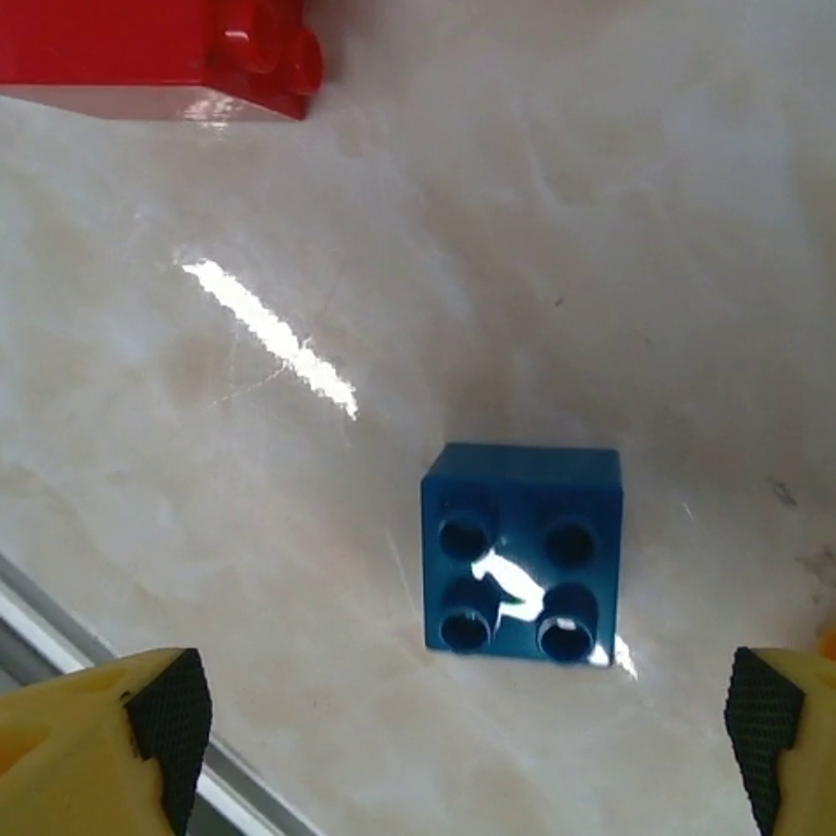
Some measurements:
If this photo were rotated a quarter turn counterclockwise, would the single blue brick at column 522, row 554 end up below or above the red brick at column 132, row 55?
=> above
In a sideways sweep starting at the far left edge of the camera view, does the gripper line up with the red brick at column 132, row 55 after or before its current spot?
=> before
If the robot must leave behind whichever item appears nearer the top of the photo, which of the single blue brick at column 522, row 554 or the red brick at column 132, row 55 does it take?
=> the single blue brick
